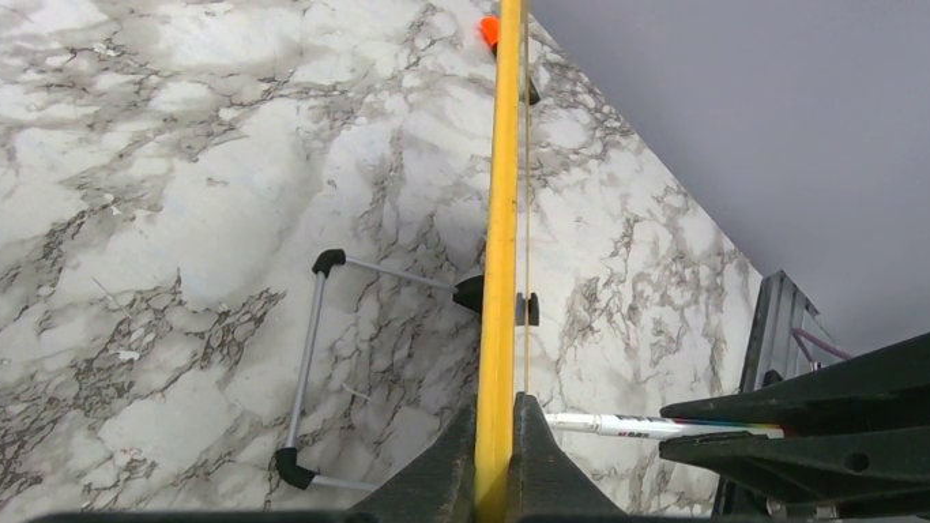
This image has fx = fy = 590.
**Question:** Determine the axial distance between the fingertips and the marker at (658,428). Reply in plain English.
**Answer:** The axial distance from the jaws to the marker at (658,428) is 0.059 m.

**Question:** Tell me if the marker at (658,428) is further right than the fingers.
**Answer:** yes

